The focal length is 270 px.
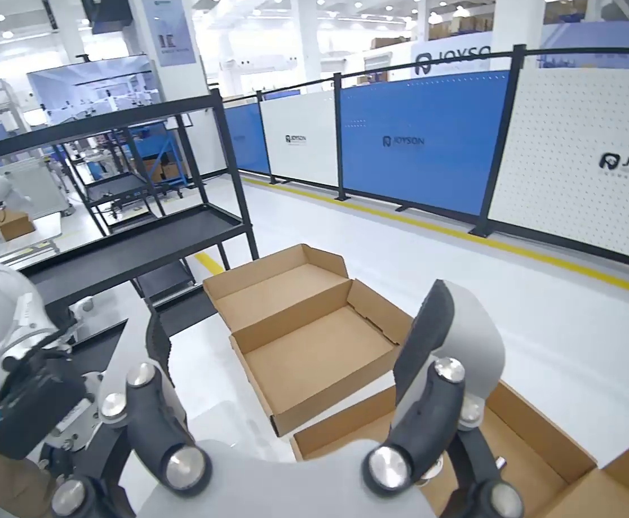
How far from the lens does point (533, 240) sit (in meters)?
1.57

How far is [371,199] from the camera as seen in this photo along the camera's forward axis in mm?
2393

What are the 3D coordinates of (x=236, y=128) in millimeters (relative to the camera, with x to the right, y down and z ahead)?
(-1000, -1651, 3443)

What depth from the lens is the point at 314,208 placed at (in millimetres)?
2398

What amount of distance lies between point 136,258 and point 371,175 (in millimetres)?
1831

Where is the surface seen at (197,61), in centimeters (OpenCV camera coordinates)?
(-178.9, -302.1, 404.8)

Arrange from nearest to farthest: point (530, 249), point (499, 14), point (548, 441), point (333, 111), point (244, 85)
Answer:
point (548, 441) → point (530, 249) → point (333, 111) → point (499, 14) → point (244, 85)

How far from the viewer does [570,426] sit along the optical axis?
2.443 ft

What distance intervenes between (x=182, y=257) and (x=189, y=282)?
101.9 centimetres

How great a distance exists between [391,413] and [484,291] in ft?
3.47

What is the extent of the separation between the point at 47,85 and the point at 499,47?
5.39 metres

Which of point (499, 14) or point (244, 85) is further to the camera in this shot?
point (244, 85)

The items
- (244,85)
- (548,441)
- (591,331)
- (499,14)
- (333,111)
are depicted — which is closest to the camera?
(548,441)

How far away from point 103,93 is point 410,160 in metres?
3.92

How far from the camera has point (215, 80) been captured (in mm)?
4499

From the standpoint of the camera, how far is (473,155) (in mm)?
1547

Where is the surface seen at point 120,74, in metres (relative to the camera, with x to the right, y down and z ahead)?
(-2.519, -2.404, 3.350)

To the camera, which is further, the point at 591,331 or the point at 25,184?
the point at 25,184

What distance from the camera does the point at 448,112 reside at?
1.57 m

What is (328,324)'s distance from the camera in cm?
60.8

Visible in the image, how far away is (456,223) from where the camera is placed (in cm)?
185.8

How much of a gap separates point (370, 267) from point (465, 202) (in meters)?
0.74

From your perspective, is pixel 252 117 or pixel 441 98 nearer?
pixel 441 98
